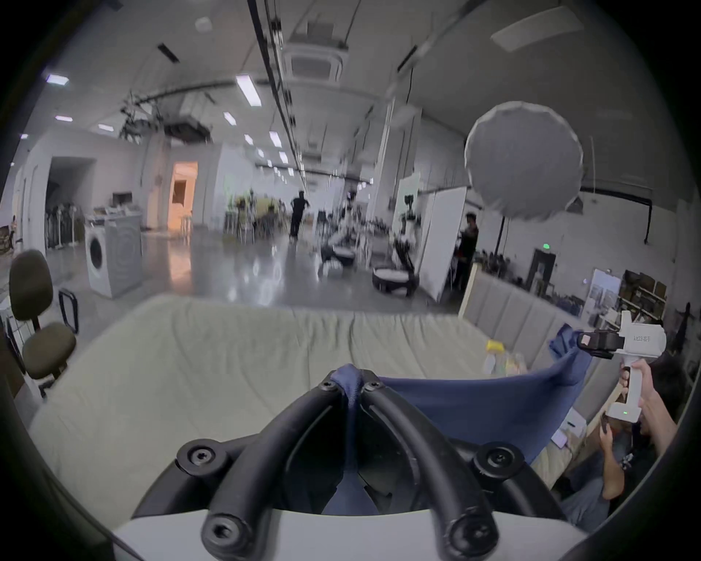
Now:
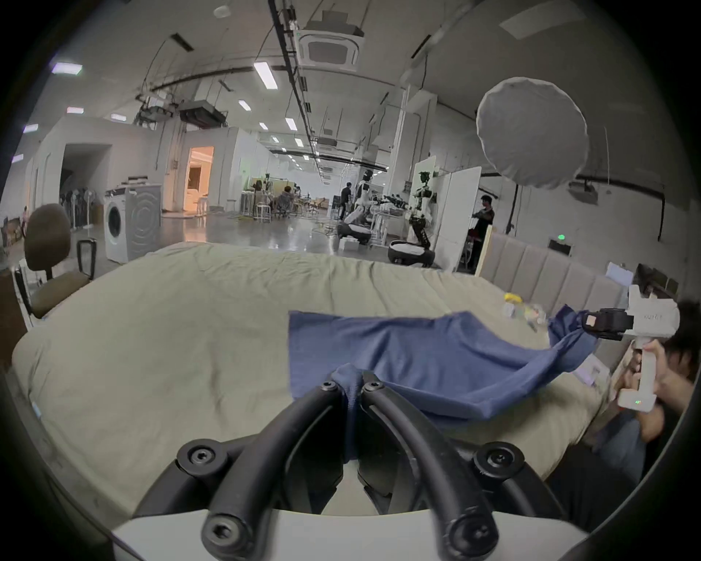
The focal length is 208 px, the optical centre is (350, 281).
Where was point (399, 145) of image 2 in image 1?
[383, 163]
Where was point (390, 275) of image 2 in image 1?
[370, 334]
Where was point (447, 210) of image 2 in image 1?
[431, 231]
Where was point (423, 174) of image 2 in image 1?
[407, 197]
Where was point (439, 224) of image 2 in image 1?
[423, 245]
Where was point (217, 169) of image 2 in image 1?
[201, 185]
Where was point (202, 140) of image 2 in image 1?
[187, 154]
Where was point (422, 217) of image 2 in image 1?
[406, 242]
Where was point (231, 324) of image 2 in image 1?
[219, 427]
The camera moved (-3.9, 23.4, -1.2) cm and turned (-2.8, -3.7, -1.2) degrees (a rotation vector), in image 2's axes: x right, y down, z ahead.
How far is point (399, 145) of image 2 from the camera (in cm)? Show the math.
Match in image 1: (383, 163)
Lens distortion: too large to triangulate
Depth by eye: about 534.1 cm
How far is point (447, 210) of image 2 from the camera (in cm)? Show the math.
Match in image 1: (431, 231)
Lens distortion: too large to triangulate
Depth by eye: about 330.2 cm
